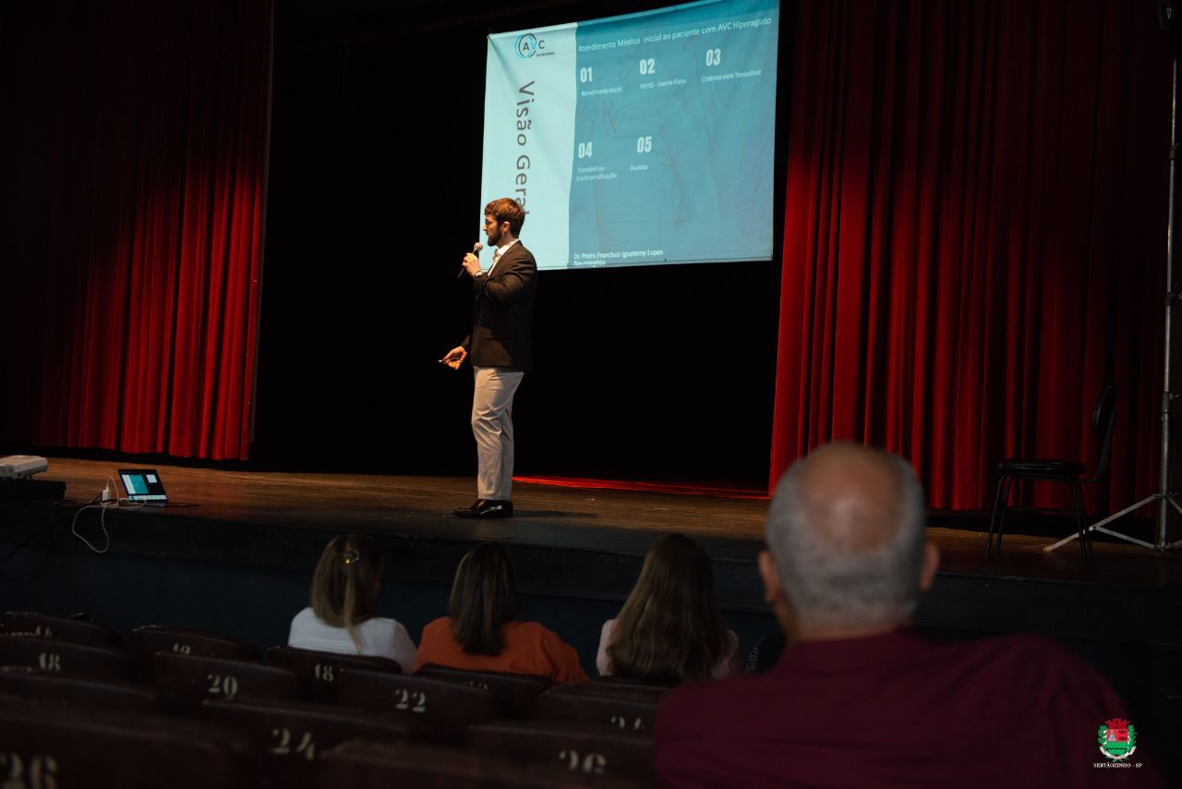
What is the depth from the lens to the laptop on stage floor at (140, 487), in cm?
469.1
